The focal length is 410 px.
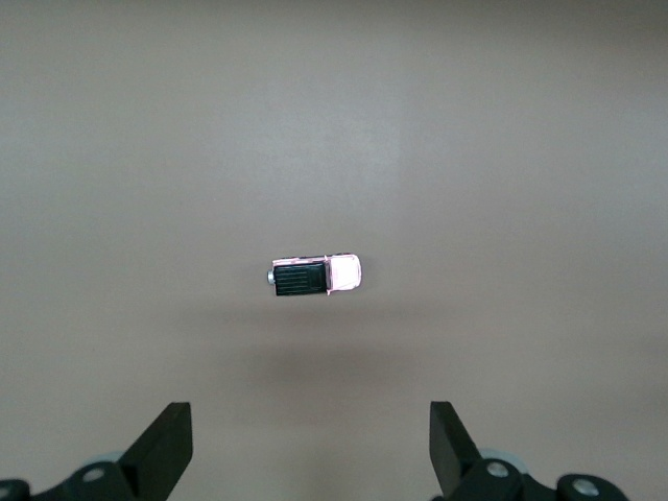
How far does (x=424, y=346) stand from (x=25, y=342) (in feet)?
1.964

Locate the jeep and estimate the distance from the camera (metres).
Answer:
(316, 276), 0.561 metres

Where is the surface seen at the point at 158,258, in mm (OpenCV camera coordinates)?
(-263, 5, 592)

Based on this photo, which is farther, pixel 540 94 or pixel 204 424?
pixel 204 424

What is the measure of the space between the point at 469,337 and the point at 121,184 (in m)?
0.562

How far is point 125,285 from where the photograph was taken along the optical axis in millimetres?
595

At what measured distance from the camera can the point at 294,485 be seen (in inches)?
24.96

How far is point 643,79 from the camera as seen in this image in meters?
0.583

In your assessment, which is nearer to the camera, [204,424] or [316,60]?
[316,60]

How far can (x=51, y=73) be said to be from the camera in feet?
1.840

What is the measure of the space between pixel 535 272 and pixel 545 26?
35.5cm

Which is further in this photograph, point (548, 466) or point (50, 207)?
point (548, 466)

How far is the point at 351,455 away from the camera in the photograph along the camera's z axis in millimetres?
632

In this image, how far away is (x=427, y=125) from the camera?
0.582 meters

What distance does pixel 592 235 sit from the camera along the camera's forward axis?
60.5 cm

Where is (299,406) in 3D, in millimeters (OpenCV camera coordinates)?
(-59, 233, 621)

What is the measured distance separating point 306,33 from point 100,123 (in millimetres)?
318

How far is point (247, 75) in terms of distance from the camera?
56.8 centimetres
